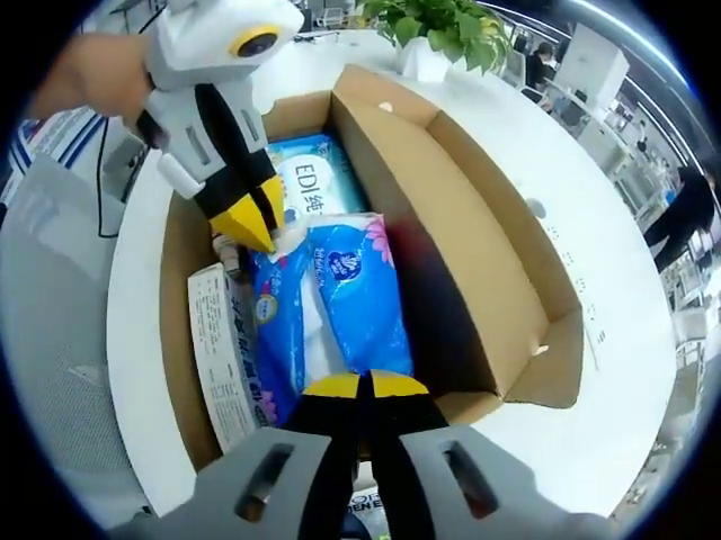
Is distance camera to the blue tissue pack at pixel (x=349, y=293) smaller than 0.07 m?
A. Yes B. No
B
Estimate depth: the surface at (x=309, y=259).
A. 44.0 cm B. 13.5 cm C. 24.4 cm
B
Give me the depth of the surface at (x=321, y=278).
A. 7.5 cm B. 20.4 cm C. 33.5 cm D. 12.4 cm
D
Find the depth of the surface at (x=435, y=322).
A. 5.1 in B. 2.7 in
A
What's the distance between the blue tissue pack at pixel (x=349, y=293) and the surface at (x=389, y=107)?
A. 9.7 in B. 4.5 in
A
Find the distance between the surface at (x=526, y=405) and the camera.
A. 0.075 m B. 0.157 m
B
